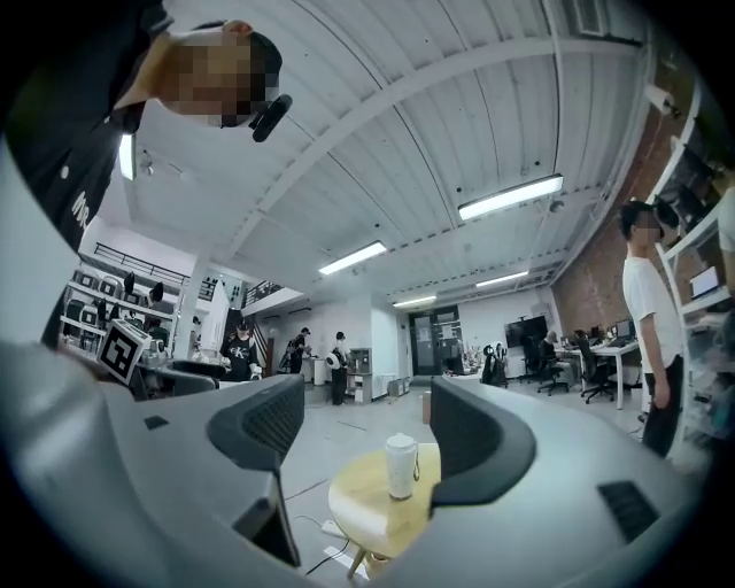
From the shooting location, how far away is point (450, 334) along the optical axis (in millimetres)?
5331

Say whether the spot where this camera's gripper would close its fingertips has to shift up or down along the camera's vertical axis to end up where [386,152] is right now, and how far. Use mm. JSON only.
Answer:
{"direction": "up", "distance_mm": 1437}

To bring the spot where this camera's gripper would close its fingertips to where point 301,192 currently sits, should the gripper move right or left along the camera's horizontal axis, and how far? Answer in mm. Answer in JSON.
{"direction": "left", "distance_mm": 758}

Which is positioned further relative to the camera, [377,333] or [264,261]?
[377,333]

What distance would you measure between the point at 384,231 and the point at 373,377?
3.375 metres

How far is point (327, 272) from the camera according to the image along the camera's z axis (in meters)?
2.929

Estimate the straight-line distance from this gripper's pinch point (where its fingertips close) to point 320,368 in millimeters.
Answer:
5263

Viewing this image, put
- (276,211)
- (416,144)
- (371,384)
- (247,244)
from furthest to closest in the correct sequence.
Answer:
(371,384) > (247,244) > (276,211) > (416,144)

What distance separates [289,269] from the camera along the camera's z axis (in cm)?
370.6

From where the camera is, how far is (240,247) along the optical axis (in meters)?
2.803

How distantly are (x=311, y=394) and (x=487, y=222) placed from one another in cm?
498.8

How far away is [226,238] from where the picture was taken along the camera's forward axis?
2520 mm

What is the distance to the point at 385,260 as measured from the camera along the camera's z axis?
3.231m

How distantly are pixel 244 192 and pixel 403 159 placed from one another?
1924mm

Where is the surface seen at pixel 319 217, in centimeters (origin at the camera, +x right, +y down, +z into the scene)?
(-63.6, -104.9, 230.6)

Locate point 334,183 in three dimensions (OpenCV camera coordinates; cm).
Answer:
(-34.4, -124.3, 178.6)

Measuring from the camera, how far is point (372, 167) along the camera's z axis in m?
1.609

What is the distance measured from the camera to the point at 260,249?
9.611 ft

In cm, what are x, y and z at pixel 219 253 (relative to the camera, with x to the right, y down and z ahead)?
(-277.1, -74.0, 272.4)

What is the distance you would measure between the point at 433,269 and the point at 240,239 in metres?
3.848

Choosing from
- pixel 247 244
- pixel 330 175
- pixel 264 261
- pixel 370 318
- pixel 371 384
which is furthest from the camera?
pixel 370 318

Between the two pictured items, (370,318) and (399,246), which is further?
(370,318)

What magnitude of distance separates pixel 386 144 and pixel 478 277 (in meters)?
3.847

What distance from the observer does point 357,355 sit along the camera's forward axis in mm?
4334

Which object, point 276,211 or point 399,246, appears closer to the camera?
point 276,211

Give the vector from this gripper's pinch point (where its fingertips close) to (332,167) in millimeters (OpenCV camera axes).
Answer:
(-335, -1369, 1483)

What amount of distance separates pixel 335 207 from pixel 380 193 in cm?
60.9
